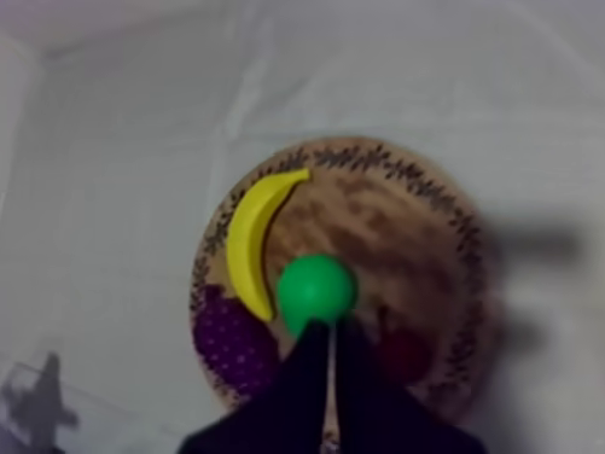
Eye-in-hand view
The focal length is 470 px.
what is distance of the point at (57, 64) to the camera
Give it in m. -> 0.742 m
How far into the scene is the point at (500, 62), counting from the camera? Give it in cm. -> 39.8 cm
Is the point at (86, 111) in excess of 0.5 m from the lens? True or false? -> true
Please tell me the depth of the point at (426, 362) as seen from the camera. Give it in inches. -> 14.3 in
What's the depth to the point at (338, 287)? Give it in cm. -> 37.9 cm
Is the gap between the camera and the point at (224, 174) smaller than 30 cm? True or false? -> false
